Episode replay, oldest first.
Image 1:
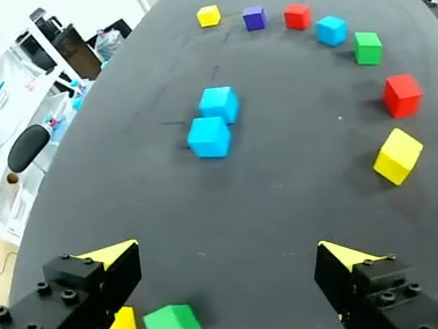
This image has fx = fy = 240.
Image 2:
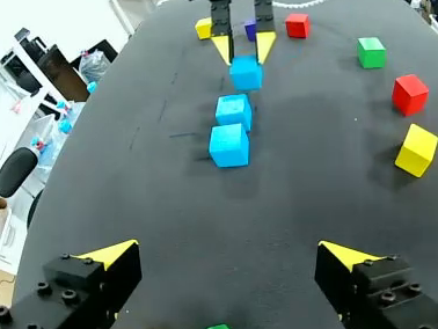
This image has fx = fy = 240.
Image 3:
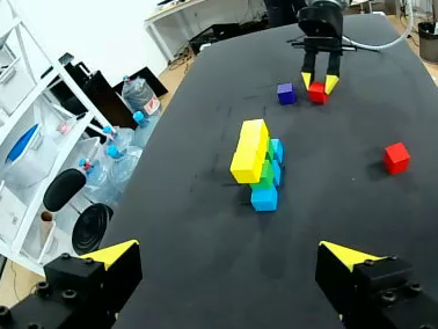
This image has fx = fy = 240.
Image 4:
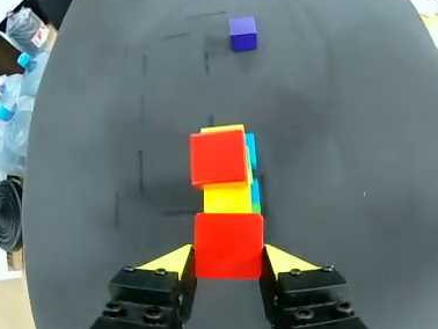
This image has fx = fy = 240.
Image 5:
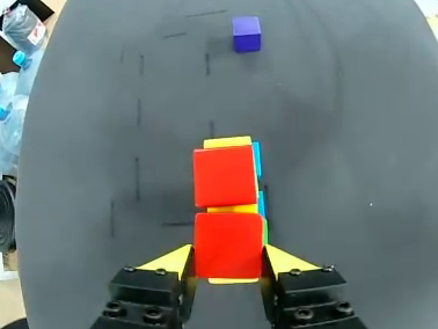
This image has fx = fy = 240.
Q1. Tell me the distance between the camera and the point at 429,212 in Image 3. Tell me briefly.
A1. 23.0 centimeters.

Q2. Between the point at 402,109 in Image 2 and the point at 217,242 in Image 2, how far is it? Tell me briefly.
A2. It comes to 23.4 centimeters.

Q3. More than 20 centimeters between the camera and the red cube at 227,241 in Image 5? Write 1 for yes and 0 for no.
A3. 0

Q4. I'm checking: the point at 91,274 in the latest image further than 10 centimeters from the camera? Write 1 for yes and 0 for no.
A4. 1

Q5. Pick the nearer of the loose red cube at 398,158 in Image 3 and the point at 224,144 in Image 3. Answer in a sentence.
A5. The loose red cube at 398,158 in Image 3 is in front.

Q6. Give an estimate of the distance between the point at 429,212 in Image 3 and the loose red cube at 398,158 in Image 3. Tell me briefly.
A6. I'd say 9.0 centimeters.

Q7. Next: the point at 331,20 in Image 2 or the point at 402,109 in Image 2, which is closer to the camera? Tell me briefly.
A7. It's the point at 402,109 in Image 2.

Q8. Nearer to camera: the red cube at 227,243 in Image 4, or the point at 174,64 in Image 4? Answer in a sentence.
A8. The red cube at 227,243 in Image 4 is closer to the camera.

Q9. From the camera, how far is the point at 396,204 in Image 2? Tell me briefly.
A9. About 16.4 centimeters from the camera.

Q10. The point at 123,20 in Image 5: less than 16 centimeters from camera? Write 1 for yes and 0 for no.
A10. 0

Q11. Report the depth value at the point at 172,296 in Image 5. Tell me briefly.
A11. 7.7 centimeters from the camera.

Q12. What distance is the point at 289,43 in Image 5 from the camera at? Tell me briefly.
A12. Roughly 26.4 centimeters.

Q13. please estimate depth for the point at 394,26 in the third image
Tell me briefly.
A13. 49.8 centimeters from the camera.

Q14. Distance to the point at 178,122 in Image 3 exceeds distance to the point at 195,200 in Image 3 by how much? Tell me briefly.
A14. It's 18.4 centimeters deeper.

